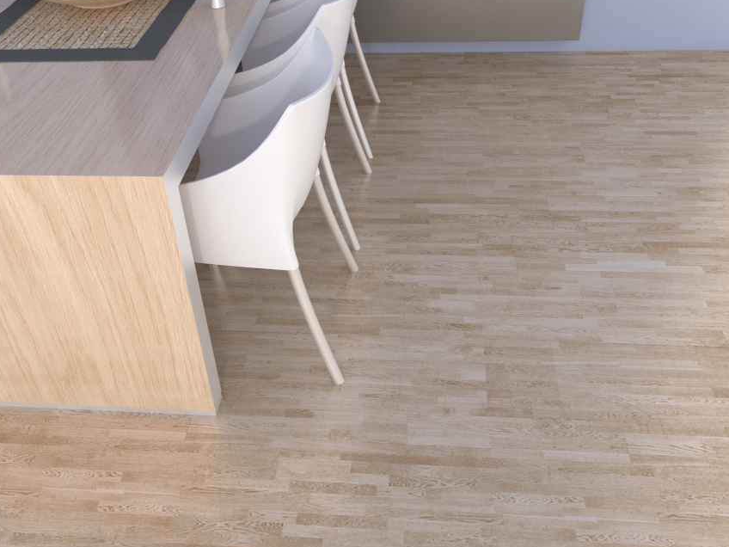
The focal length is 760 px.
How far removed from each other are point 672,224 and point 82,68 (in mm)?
1887

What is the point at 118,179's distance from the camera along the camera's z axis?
4.98ft

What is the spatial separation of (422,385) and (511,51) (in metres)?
2.24

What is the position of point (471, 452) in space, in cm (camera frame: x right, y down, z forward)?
(26, 43, 185)

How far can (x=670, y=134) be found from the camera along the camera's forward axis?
119 inches

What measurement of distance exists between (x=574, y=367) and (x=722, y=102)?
69.4 inches

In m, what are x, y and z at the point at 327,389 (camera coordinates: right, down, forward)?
(-0.10, 0.31, 2.02)

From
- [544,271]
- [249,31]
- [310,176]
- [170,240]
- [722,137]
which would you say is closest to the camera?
[170,240]

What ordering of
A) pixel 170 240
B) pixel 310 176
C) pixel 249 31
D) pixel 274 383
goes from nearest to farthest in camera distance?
pixel 170 240, pixel 310 176, pixel 274 383, pixel 249 31

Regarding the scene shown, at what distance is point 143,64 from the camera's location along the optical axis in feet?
6.40

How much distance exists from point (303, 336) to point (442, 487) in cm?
62

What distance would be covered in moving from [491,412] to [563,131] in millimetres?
1528

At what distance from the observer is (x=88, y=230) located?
161cm

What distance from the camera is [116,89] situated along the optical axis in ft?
6.03

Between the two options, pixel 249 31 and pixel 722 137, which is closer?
pixel 249 31

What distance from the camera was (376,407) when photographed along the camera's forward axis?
1.97 m

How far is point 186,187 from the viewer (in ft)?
5.61

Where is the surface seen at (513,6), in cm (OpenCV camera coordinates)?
(68, -122, 349)

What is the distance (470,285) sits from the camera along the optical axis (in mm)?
2337

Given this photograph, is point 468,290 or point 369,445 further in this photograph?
point 468,290

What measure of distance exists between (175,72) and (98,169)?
1.55 ft

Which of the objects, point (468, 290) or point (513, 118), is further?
point (513, 118)

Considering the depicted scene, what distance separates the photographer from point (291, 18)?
2.50 meters
